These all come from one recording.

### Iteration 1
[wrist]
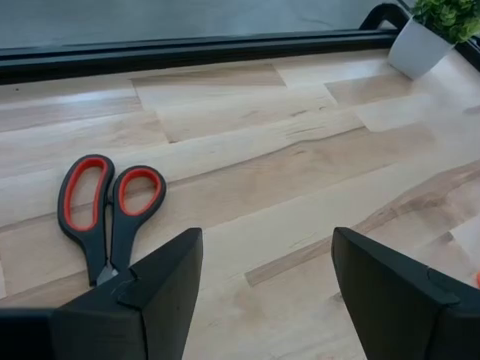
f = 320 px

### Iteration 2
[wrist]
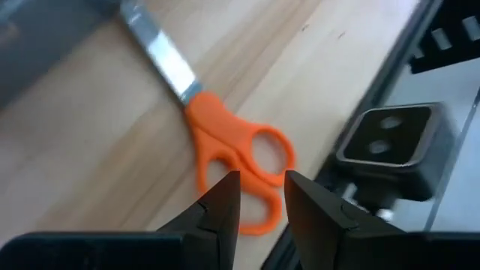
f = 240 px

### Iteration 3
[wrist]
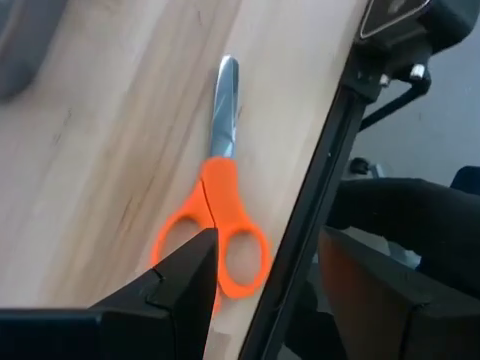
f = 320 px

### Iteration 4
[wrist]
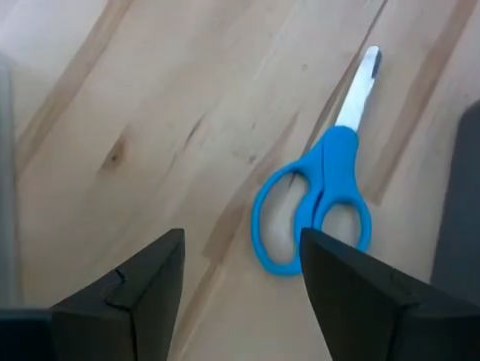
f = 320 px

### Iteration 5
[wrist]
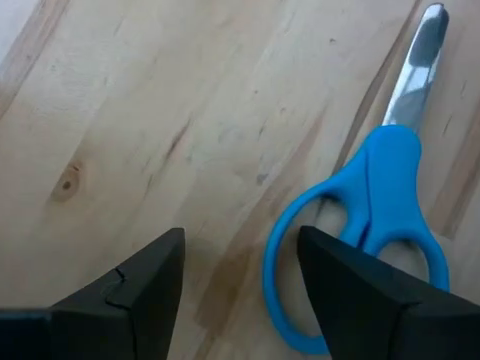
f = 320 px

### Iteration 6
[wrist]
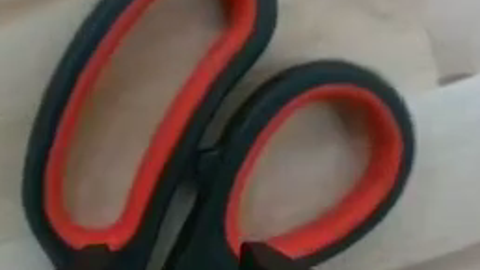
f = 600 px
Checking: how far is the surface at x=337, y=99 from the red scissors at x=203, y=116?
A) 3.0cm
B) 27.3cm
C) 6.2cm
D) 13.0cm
A
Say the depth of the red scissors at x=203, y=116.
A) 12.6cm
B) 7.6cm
A
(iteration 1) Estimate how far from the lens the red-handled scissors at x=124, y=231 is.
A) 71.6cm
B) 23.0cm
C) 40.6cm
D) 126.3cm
B
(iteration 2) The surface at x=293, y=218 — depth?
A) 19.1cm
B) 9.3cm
B
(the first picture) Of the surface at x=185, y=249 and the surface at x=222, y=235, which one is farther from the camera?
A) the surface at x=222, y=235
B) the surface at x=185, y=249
A
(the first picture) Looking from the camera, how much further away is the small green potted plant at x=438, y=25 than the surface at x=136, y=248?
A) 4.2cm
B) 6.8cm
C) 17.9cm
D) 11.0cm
C
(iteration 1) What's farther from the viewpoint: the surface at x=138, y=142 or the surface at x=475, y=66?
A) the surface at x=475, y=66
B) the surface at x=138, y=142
A
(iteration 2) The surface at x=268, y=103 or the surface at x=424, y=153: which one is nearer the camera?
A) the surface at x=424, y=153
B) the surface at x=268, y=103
A
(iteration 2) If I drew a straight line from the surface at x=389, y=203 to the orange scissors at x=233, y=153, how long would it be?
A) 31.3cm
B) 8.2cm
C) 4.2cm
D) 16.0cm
B
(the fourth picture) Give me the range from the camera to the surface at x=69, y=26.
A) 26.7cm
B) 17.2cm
B
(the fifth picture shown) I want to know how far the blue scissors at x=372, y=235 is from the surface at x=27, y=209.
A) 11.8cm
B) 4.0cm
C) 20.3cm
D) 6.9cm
A
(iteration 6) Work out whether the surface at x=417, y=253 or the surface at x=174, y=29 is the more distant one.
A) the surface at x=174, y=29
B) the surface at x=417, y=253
B
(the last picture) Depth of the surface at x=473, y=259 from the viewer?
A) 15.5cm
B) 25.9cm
A
